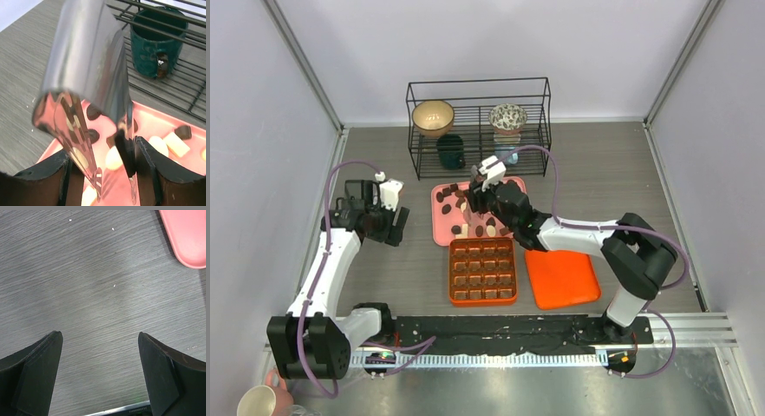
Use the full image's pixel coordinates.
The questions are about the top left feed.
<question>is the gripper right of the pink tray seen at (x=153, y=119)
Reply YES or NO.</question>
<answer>NO</answer>
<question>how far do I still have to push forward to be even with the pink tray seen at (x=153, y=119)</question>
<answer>~12.3 cm</answer>
